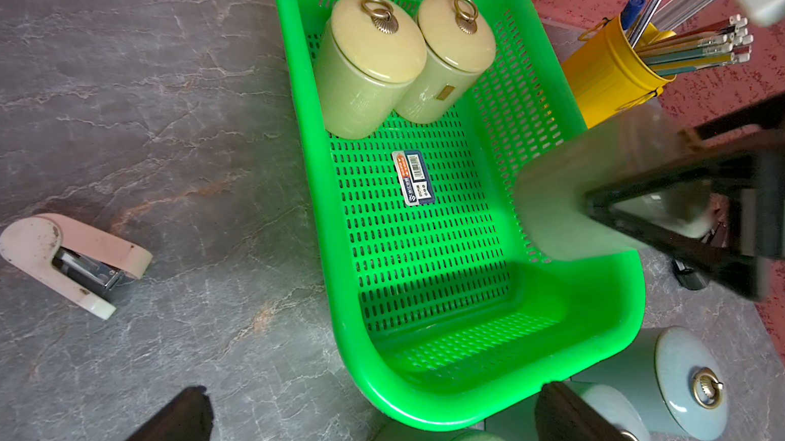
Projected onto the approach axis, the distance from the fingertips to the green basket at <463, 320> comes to 0.17 m.
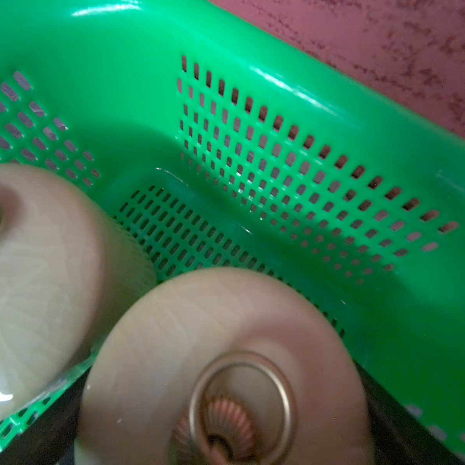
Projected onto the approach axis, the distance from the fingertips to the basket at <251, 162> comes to 0.08 m.
